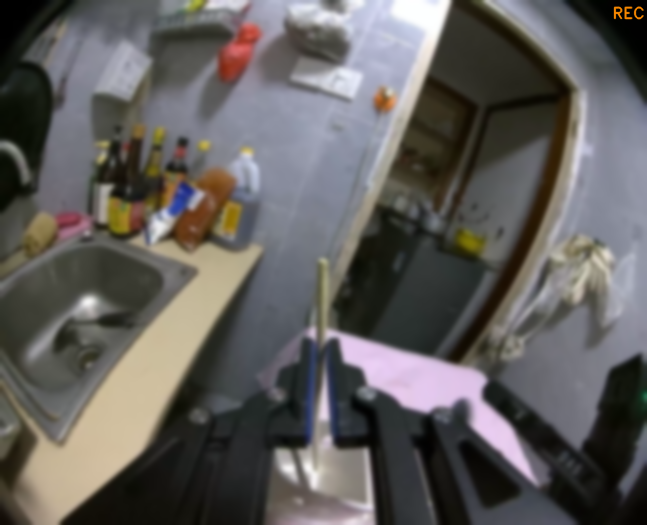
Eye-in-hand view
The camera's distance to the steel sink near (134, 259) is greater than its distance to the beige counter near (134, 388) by 208 millimetres.
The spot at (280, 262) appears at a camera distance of 708 millimetres.
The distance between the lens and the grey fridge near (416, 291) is 1144 millimetres.
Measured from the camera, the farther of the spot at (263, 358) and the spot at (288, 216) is the spot at (263, 358).
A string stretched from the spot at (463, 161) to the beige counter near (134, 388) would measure 2203 millimetres.
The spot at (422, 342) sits 1317 millimetres from the camera.
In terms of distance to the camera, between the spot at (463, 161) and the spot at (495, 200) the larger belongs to the spot at (463, 161).
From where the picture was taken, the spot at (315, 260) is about 705 millimetres away.
